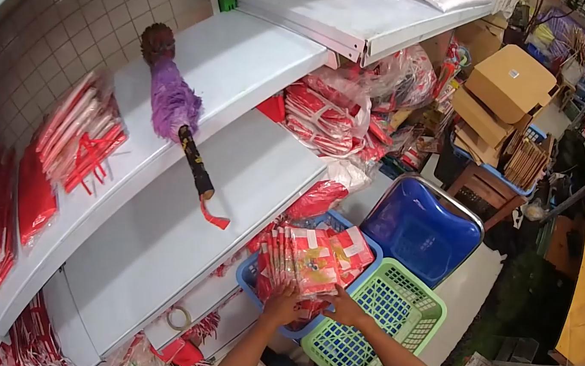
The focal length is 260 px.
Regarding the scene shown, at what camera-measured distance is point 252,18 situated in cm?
50.4

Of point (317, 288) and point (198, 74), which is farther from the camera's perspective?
point (317, 288)

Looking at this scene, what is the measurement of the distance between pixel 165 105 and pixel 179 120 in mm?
28

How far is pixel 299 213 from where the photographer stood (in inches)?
31.15

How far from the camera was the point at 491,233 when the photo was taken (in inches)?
57.22

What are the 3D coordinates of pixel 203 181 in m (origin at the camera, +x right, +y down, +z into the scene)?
(-0.095, -0.001, 0.270)

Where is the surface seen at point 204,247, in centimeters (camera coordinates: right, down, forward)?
(-21.6, 15.8, 60.7)

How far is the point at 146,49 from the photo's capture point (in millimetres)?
400

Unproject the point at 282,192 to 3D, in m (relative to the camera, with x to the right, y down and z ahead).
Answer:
(-0.024, 0.024, 0.659)

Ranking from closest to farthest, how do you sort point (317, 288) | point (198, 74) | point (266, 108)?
point (198, 74) < point (317, 288) < point (266, 108)

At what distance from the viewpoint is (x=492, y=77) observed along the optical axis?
642mm

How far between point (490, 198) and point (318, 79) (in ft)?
2.858

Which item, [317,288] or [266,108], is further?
[266,108]

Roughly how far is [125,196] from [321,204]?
22.50 inches

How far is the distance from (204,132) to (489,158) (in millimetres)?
955

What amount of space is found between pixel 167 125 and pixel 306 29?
1.033ft

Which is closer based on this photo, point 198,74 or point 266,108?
point 198,74

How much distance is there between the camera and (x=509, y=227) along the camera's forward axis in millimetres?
1347

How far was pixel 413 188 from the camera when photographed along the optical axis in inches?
28.25

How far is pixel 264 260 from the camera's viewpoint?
0.785m

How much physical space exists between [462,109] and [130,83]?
0.989 m

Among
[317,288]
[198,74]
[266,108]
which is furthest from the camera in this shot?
[266,108]

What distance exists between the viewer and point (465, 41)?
3.376 feet
